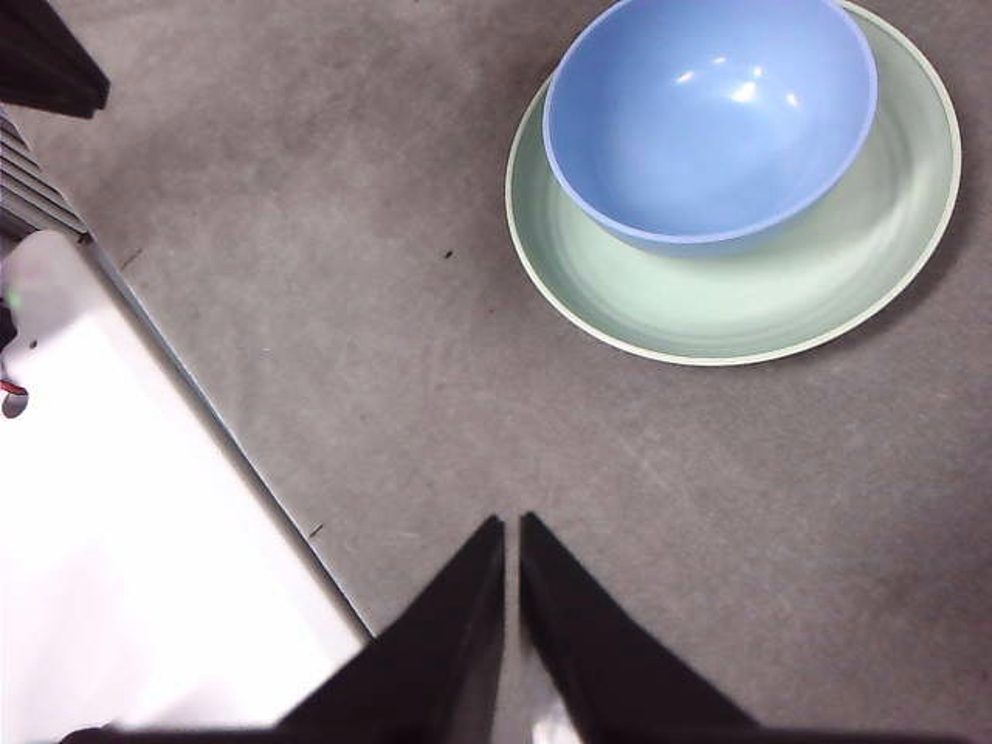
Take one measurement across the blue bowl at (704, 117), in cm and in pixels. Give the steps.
Real span ≈ 13.3 cm
Opposite edges: (544, 127), (870, 127)
Apparent span = 870 - 544 = 326 px
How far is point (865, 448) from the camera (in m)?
0.29
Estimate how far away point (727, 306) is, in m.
0.32
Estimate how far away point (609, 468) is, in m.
0.32
